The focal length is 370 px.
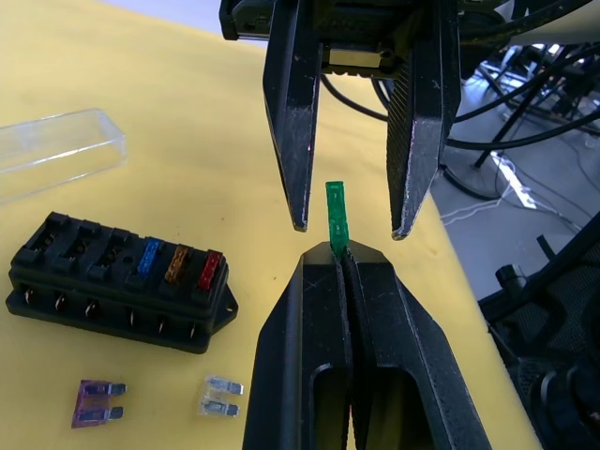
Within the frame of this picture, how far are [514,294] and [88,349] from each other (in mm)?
680

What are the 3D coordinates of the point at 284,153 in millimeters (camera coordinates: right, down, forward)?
(-5, -18, 96)

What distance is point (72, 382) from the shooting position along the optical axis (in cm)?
16.1

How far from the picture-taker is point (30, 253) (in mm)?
163

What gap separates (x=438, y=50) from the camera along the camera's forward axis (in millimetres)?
103

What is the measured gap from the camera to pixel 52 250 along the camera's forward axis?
6.67 inches

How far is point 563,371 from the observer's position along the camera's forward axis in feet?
0.992

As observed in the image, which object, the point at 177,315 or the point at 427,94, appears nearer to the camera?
the point at 427,94

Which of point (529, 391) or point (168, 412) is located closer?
point (168, 412)

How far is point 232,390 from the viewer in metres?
0.174

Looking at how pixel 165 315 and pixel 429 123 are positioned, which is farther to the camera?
pixel 165 315

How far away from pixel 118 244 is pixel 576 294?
0.648 m

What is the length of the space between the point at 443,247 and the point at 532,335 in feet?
1.512

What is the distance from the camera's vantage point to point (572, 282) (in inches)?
22.41

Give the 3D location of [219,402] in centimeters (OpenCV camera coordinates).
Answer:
(-3.8, 8.3, 17.0)

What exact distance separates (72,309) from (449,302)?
23.2cm

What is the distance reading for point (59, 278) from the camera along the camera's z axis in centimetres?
16.2

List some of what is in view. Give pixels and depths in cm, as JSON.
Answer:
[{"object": "green fuse", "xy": [335, 217], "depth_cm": 9.3}]
